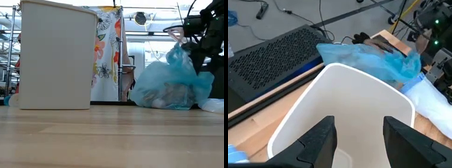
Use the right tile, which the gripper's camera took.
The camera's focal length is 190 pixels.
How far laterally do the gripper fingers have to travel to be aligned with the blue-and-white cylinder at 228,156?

Left 10.7 inches

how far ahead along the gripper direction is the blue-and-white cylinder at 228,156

10.3 inches

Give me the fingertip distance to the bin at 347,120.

13.3 inches

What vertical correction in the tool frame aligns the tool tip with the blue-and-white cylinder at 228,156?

Down 9.1 inches

